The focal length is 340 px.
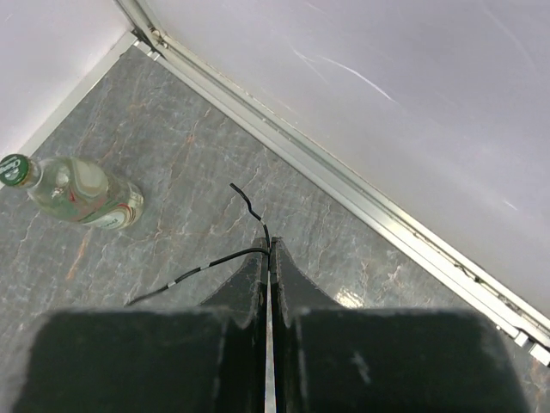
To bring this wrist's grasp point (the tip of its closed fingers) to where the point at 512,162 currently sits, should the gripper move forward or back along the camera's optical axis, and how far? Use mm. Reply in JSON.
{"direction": "forward", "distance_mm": 55}

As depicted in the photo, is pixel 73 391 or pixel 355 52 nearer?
pixel 73 391

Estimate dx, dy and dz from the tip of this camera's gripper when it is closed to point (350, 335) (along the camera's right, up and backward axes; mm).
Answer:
(10, 6, 117)

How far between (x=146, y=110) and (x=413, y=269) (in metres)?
0.395

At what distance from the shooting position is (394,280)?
377 mm

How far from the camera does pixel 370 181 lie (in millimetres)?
390

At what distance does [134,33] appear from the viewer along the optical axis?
0.494m

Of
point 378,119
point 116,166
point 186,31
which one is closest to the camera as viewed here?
point 378,119

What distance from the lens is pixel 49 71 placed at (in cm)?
44.7

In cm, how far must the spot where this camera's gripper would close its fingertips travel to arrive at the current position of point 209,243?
27.2

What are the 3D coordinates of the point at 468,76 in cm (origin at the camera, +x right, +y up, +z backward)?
(10.3, 6.9, -17.5)

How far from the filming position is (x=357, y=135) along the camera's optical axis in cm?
32.1

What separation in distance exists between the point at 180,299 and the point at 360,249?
0.726 feet

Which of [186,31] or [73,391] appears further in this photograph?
[186,31]

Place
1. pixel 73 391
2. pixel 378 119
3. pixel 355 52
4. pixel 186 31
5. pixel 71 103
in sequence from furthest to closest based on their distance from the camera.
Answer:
pixel 71 103 → pixel 186 31 → pixel 378 119 → pixel 355 52 → pixel 73 391

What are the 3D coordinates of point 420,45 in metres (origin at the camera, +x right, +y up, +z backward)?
(0.080, 0.088, -0.180)

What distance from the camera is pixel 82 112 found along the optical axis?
18.30 inches

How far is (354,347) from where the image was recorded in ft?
0.104

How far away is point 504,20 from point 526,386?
36.9cm

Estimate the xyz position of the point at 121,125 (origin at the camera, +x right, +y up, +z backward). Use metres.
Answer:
(-0.207, 0.111, -0.454)

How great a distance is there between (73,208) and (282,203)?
0.725 ft

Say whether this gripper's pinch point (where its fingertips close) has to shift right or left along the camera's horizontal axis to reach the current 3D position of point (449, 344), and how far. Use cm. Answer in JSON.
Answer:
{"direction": "right", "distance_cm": 1.9}

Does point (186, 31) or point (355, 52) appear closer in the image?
point (355, 52)

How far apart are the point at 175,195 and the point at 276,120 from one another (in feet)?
0.520

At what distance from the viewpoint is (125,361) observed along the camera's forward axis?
0.031m

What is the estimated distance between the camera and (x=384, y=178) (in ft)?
1.176

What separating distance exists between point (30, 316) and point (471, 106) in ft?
1.697
